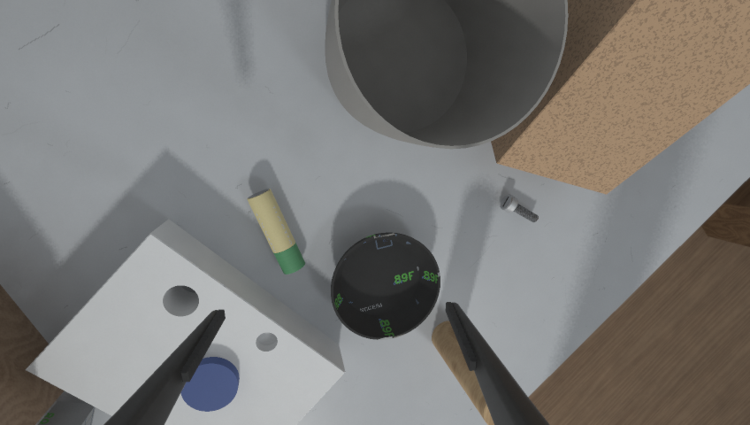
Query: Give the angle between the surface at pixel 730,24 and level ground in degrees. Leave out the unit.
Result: 42
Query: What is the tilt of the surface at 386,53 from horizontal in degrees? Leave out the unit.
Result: 0
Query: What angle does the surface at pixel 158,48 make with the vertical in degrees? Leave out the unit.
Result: 90
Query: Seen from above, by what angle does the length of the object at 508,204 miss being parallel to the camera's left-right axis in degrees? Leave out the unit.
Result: 29
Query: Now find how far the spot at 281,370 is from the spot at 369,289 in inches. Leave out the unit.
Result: 3
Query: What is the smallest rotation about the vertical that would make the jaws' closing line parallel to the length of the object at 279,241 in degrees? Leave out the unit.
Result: 69
